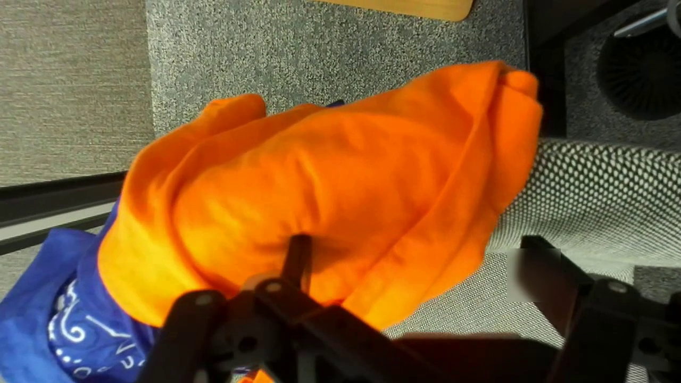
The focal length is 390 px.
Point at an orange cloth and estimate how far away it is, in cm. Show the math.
Pixel: (389, 173)
Edges: (103, 241), (524, 182)
Size in the image = √((524 − 103)² + (241 − 182)²) = 425 px
True size ≈ 16.1 cm
Depth = focal length × true size / size in the image = 390 × 16.1 / 425 = 14.8 cm
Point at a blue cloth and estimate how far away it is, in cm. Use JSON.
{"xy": [72, 342], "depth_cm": 17.3}
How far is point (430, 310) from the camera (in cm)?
51.7
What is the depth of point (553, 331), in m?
0.481
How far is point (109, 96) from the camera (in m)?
1.048
